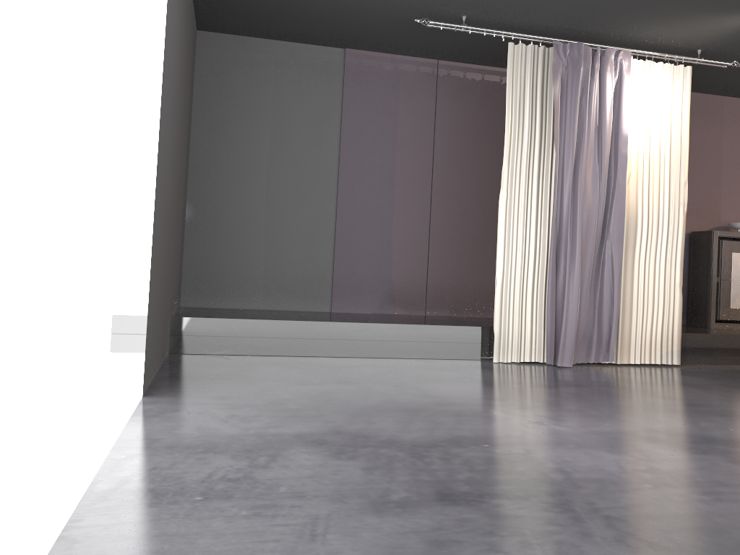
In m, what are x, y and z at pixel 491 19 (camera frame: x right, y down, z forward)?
(1.06, -1.98, 5.59)

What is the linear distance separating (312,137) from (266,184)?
2.21 feet

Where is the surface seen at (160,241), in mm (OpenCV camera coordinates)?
(-1324, -31, 4051)

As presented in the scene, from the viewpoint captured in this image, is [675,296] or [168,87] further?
[675,296]

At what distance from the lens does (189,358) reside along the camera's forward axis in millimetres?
4967

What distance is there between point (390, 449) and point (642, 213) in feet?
13.7

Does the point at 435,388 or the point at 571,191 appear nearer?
the point at 435,388

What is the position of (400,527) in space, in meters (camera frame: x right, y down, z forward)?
(0.09, 0.87, 1.97)

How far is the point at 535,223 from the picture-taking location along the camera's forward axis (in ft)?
18.7

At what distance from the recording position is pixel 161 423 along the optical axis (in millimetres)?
3039

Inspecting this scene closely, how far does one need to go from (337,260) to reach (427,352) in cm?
144

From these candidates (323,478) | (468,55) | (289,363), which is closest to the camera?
(323,478)

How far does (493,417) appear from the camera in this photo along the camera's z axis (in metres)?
3.52

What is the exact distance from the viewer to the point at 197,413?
10.7ft

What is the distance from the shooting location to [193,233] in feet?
20.4

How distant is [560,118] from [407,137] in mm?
1643

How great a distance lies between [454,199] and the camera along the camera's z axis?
6.78 m

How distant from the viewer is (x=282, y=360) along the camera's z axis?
514 cm

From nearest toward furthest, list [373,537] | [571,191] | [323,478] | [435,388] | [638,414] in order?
1. [373,537]
2. [323,478]
3. [638,414]
4. [435,388]
5. [571,191]

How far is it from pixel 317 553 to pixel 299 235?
15.8ft

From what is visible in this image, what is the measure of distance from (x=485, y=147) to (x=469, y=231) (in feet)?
3.02

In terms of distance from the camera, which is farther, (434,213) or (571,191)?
(434,213)

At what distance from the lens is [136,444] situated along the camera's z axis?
8.81 ft
